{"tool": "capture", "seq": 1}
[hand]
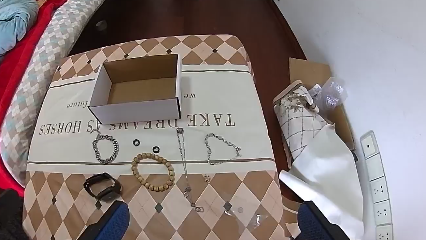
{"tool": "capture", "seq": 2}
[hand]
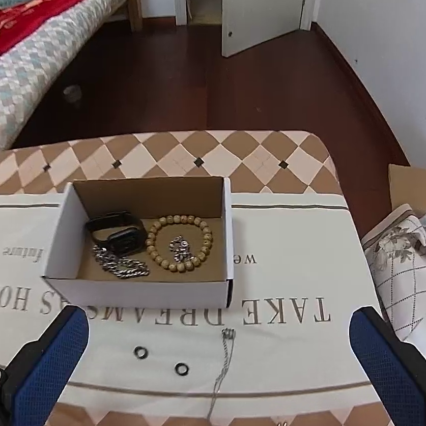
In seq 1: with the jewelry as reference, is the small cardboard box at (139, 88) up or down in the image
up
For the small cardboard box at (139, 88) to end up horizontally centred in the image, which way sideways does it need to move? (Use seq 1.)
right
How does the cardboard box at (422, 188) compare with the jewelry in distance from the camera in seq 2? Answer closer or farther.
farther
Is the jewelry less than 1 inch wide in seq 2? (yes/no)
No
